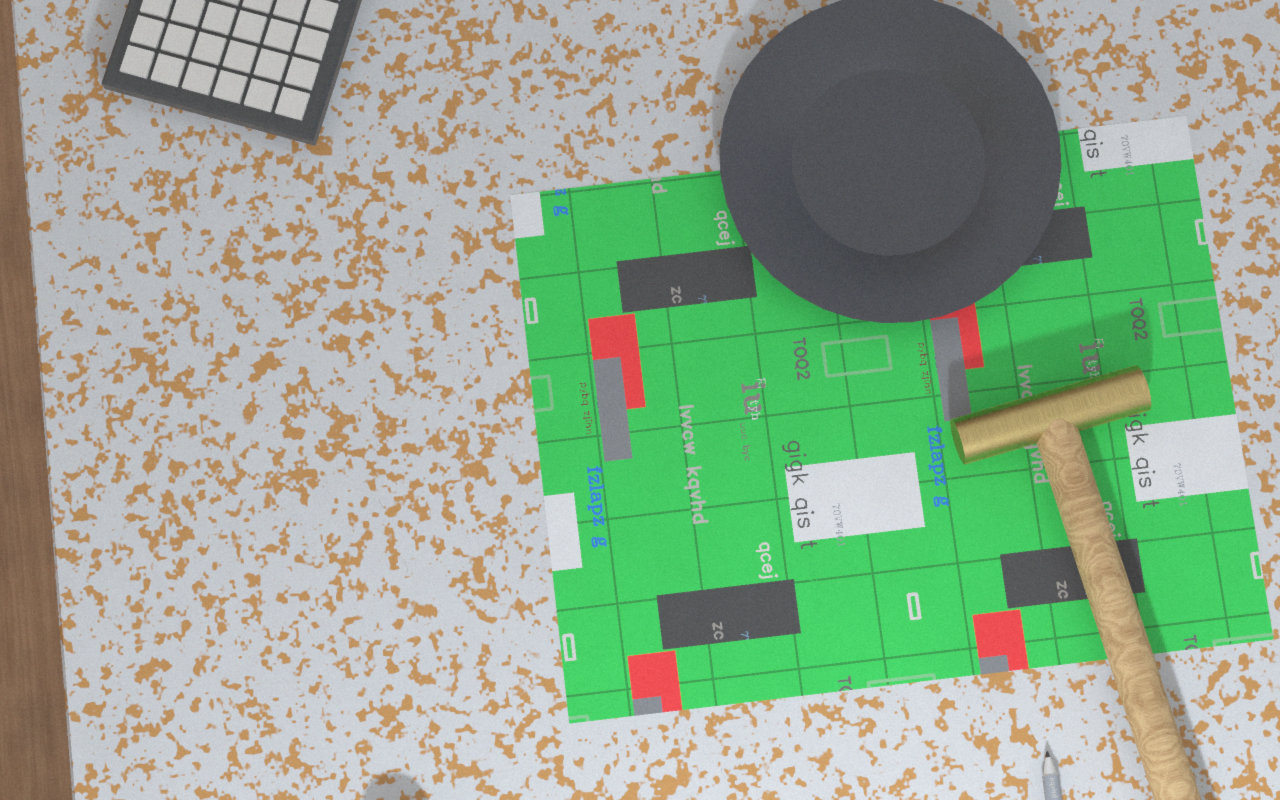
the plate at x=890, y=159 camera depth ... 143 cm
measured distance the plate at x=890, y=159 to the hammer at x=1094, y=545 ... 25 cm
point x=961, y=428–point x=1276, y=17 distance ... 32 cm
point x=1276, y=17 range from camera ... 145 cm
